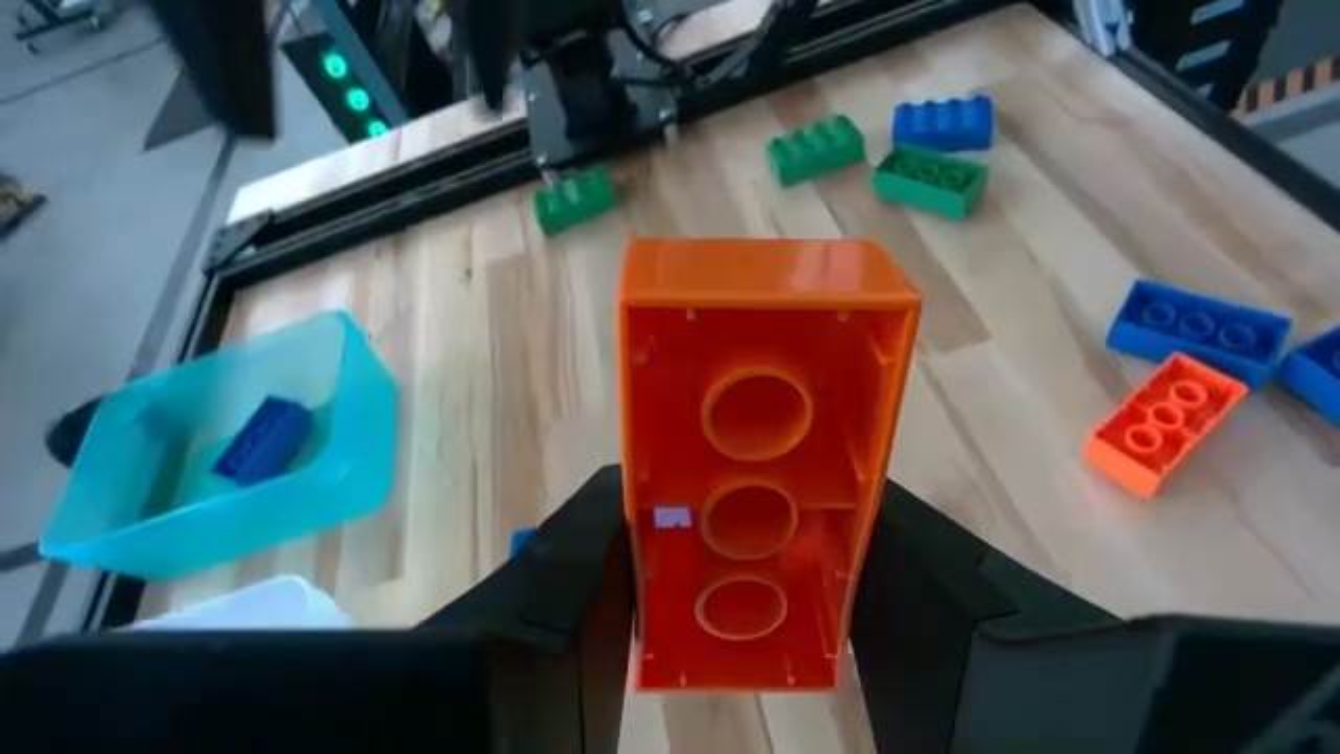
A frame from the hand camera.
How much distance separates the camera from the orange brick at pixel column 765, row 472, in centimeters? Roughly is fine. Maybe 9 centimeters.
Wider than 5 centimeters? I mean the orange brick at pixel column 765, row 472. Nope
